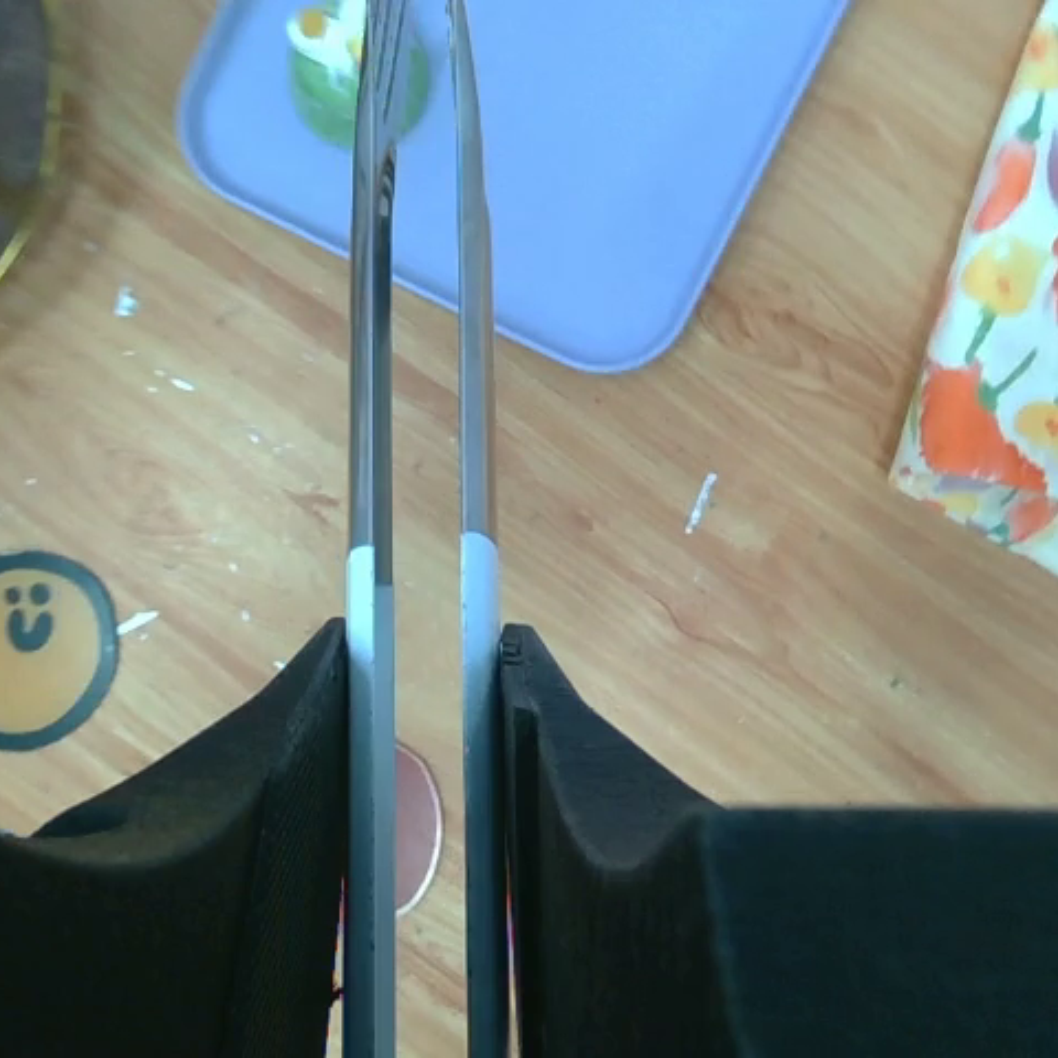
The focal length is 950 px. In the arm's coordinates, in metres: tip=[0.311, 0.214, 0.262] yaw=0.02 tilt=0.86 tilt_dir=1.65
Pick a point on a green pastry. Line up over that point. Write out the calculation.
Green pastry: at (327, 109)
Spot straight below the gripper: (496, 565)
Offset right in the picture ≈ -0.064 m
Offset up in the picture ≈ 0.175 m
Picture right, in the arm's axes = (cos(yaw), sin(yaw)) = (cos(0.02), sin(0.02)) = (1.000, 0.020)
Picture up, in the arm's axes = (-sin(yaw), cos(yaw)) = (-0.020, 1.000)
Move = offset right × picture right + offset up × picture up = -0.064 × (1.000, 0.020) + 0.175 × (-0.020, 1.000) = (-0.068, 0.174) m
Goal = tip + move = (0.311, 0.214) + (-0.068, 0.174) = (0.243, 0.388) m
Distance to move = √((-0.068)² + 0.174²) = 0.187 m
Lined up before moving (within 0.02 m)? 0.187 ≥ 0.02, so no
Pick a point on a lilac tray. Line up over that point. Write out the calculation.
Lilac tray: at (640, 89)
Spot straight below the gripper: (496, 565)
Offset right in the picture ≈ 0.057 m
Offset up in the picture ≈ 0.190 m
Picture right, in the arm's axes = (cos(yaw), sin(yaw)) = (cos(0.02), sin(0.02)) = (1.000, 0.020)
Picture up, in the arm's axes = (-sin(yaw), cos(yaw)) = (-0.020, 1.000)
Move = offset right × picture right + offset up × picture up = 0.057 × (1.000, 0.020) + 0.190 × (-0.020, 1.000) = (0.053, 0.191) m
Goal = tip + move = (0.311, 0.214) + (0.053, 0.191) = (0.364, 0.405) m
Distance to move = √(0.053² + 0.191²) = 0.198 m
Lined up before moving (within 0.02 m)? 0.198 ≥ 0.02, so no
